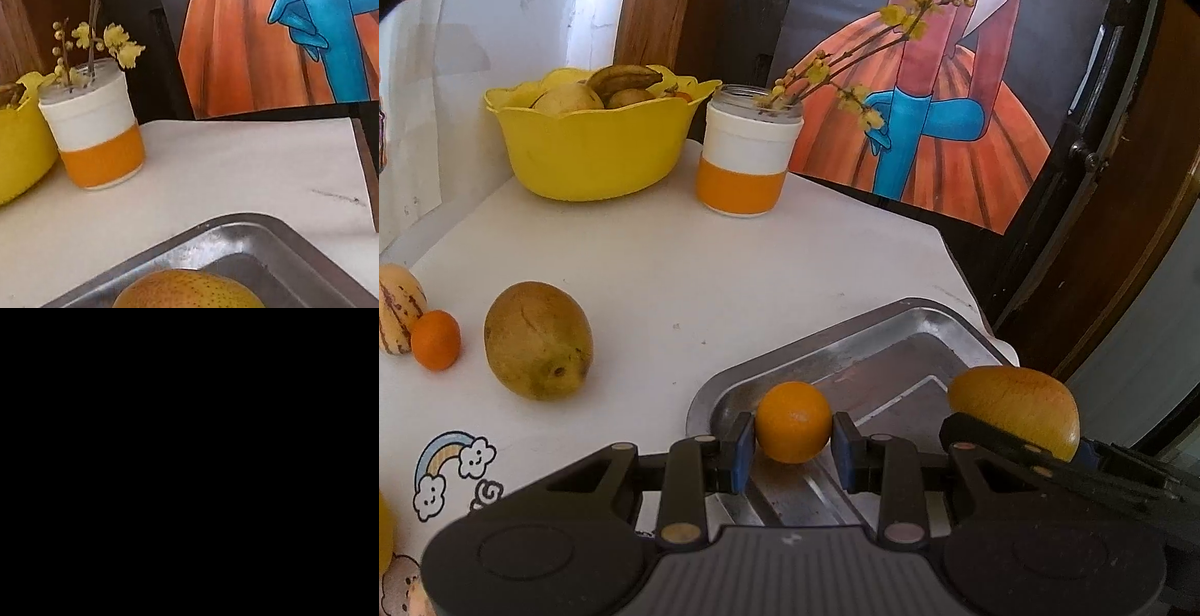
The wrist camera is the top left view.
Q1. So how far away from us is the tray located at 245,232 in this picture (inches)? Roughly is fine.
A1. approx. 9 inches

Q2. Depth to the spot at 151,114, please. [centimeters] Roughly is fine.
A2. approx. 76 centimeters

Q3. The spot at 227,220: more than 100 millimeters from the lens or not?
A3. yes

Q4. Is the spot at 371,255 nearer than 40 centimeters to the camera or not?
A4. yes

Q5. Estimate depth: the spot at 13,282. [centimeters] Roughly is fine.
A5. approx. 29 centimeters

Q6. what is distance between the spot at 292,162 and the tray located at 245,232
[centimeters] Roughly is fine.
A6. approx. 13 centimeters

